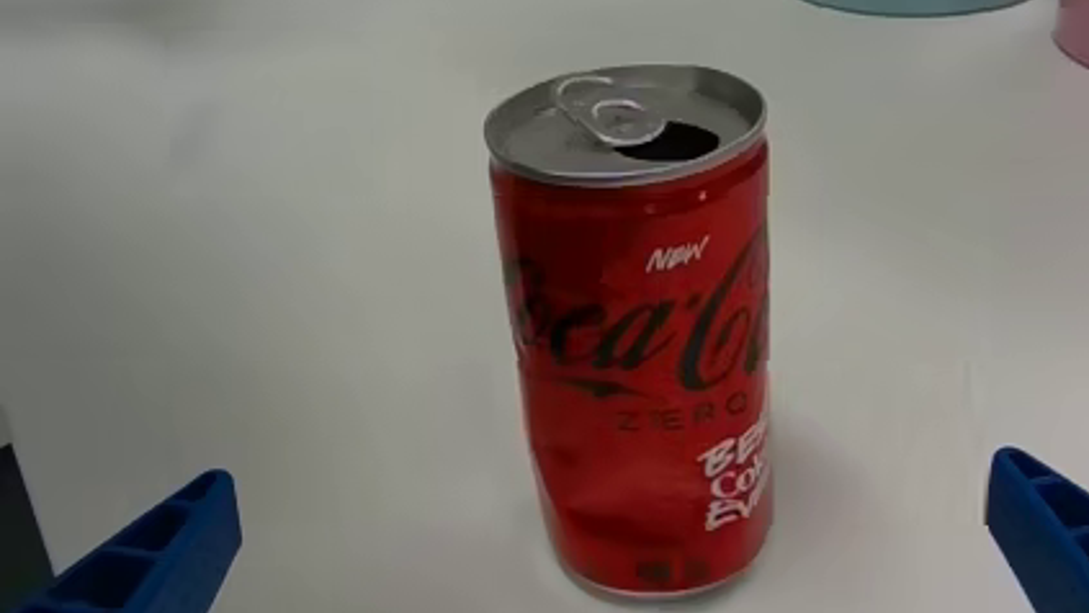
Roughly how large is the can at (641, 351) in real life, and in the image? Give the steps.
True size: about 10.9 cm
Endpoints: (621, 69), (659, 598)
Size in the image = sqrt((659 - 621)^2 + (598 - 69)^2) = 530 px
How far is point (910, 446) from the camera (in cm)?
25.2
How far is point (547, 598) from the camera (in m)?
0.219
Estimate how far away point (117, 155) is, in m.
0.455
